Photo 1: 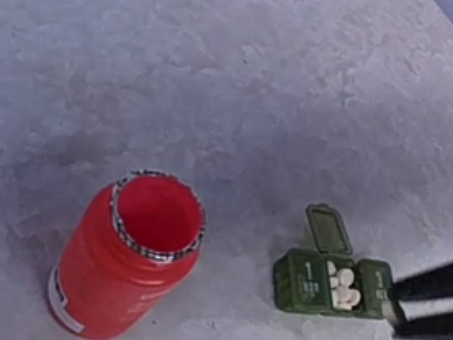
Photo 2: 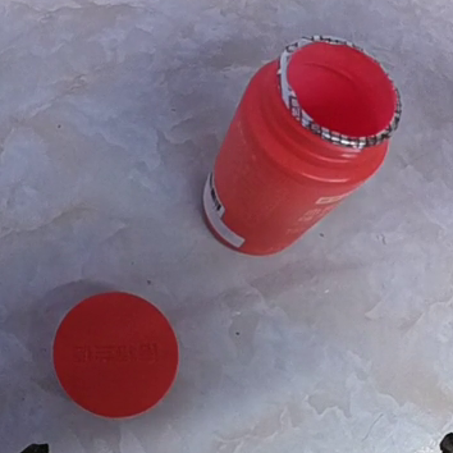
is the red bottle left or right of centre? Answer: right
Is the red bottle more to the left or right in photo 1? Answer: left
